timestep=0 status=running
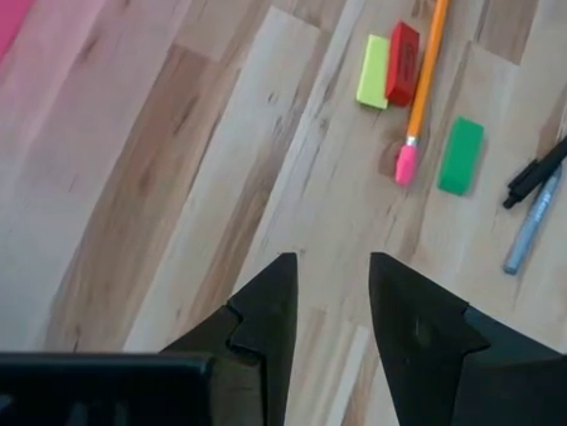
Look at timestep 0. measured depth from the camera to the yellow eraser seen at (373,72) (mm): 266
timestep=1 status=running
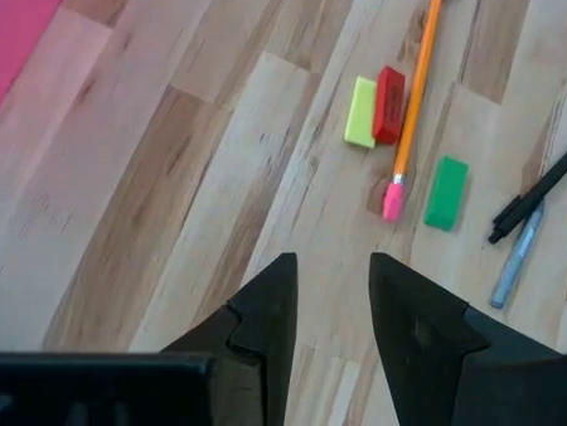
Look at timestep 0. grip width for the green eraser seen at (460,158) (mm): 25
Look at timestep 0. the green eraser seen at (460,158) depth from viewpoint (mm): 270
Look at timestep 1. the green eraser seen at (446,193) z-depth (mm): 279
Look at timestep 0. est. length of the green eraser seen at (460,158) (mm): 51
